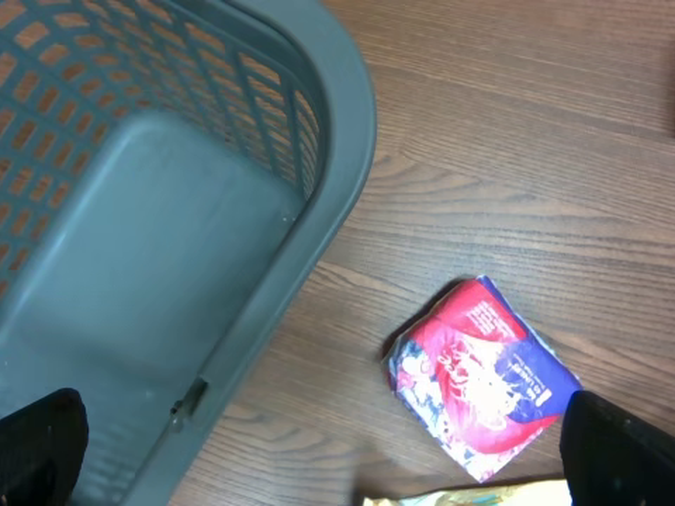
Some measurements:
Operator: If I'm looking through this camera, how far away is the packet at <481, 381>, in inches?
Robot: 14.8
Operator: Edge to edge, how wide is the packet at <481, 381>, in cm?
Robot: 12.1
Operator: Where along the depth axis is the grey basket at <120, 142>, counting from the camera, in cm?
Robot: 45.9
